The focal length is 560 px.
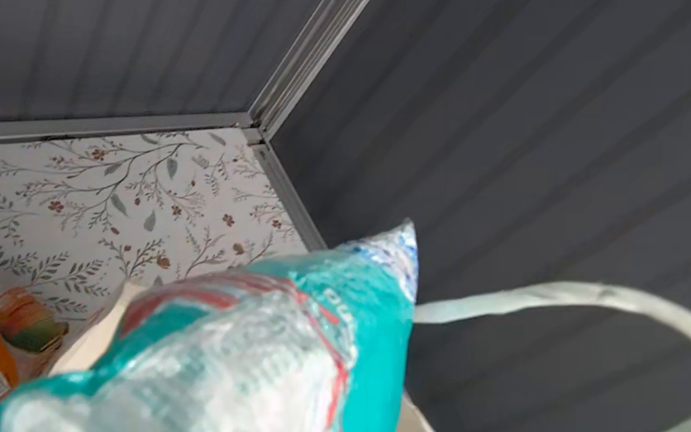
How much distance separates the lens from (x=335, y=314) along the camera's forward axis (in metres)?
0.11

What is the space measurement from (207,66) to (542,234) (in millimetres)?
442

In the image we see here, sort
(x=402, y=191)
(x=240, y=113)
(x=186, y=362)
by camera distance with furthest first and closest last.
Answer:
(x=240, y=113)
(x=402, y=191)
(x=186, y=362)

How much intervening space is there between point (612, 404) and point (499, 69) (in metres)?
0.34

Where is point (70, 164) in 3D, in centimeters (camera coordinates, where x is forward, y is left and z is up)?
(58.1, 31.0, 5.4)

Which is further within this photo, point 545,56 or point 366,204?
point 366,204

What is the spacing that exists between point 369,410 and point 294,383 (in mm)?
30

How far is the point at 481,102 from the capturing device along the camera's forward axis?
66.9 centimetres

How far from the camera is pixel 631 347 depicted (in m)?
0.60

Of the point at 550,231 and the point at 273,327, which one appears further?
the point at 550,231

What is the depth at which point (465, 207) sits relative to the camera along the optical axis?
0.69 metres

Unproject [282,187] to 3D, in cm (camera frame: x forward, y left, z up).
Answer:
(84.3, 10.1, 4.0)

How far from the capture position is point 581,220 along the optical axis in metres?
0.62

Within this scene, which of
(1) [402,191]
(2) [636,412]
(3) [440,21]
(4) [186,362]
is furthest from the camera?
(1) [402,191]

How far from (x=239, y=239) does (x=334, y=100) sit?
0.802 feet

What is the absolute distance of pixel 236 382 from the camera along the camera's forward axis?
0.08m

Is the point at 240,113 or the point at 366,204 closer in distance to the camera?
the point at 366,204

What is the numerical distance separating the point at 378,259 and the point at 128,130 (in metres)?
0.62

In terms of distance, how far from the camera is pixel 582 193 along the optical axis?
61.4 cm

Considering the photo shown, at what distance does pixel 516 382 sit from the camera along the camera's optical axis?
2.236ft

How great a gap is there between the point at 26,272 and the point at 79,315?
0.210 ft

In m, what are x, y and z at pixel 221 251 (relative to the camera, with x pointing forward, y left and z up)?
(0.651, 0.152, -0.041)

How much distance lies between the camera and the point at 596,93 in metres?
0.60
